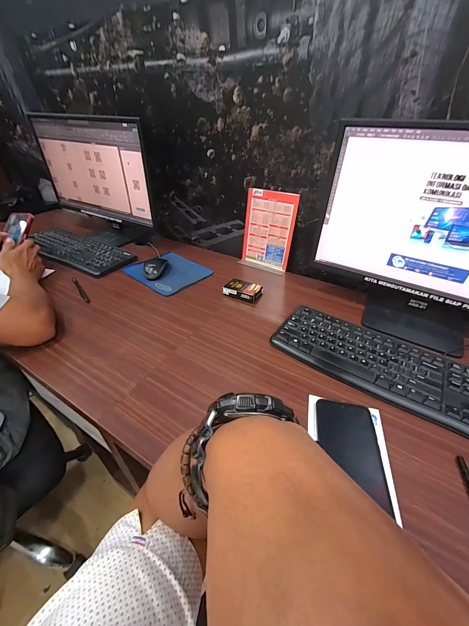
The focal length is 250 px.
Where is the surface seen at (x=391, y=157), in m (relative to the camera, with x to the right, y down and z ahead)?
(0.279, -0.276, 0.448)

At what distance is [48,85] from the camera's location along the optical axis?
0.917 m

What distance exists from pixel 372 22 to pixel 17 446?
1.212 metres

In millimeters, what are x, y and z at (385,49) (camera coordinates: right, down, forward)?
(271, -472, 454)

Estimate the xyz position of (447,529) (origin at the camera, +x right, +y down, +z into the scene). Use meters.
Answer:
(0.244, 0.248, 0.289)

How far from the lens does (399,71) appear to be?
17.96 inches

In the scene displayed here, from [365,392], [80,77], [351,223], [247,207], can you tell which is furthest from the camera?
[80,77]

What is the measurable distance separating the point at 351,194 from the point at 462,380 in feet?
1.290

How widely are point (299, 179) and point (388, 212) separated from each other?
0.806 feet

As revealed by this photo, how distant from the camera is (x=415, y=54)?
437 millimetres

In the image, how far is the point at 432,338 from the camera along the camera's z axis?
0.524m

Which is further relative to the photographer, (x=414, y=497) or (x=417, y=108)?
(x=417, y=108)

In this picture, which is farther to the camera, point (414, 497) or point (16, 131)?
point (16, 131)

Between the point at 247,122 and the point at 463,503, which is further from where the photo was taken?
the point at 247,122

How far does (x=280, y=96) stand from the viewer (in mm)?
569

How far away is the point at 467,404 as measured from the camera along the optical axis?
393 mm

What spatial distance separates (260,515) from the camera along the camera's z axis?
73 millimetres

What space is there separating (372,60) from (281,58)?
0.184m

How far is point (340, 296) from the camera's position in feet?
2.178

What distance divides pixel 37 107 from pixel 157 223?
0.674 m

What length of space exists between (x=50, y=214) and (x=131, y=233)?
57.8 centimetres

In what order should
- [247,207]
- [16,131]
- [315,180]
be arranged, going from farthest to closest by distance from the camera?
[16,131], [247,207], [315,180]

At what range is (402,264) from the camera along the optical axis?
20.35 inches
